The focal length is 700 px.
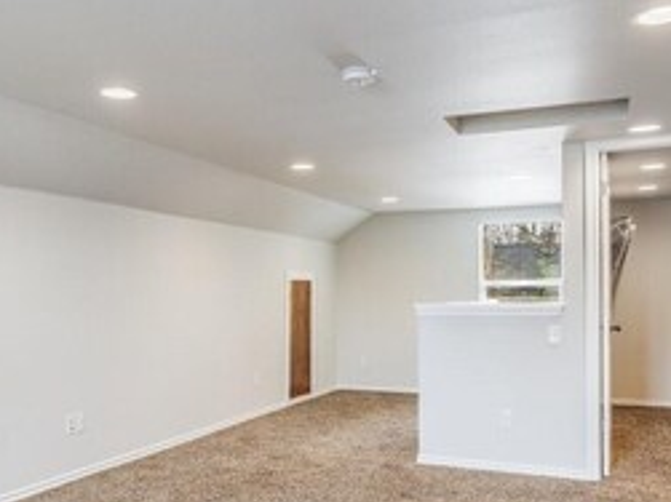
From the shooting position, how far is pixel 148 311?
5.61 metres

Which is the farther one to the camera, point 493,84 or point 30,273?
point 30,273

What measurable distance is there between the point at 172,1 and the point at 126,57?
606 millimetres

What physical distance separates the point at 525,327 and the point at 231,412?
10.1 ft

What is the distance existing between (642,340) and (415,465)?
3810 mm

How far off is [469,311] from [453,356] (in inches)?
14.6

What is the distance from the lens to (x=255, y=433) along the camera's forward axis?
20.7 feet

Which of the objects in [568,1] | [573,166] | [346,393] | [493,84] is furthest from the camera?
[346,393]

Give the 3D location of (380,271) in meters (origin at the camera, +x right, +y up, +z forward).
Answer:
(0.53, -0.29, 9.01)

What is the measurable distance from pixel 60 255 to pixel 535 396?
3.53m

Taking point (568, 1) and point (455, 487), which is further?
point (455, 487)

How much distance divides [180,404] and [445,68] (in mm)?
4005

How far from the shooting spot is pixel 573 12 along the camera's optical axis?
2614 mm

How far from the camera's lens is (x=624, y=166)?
5.88m

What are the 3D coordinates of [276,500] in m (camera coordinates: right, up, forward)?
(-0.39, -1.60, 4.29)

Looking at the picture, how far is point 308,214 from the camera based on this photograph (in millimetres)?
7580

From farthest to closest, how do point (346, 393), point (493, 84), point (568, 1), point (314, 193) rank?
point (346, 393)
point (314, 193)
point (493, 84)
point (568, 1)

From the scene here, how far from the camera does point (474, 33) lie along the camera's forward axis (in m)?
2.77

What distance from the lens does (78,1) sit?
235 centimetres

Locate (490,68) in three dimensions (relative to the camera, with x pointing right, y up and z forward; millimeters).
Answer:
(658, 787, 3202)

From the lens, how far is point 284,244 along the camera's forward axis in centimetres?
794

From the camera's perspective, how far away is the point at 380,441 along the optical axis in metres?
6.06

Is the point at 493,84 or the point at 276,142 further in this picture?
the point at 276,142
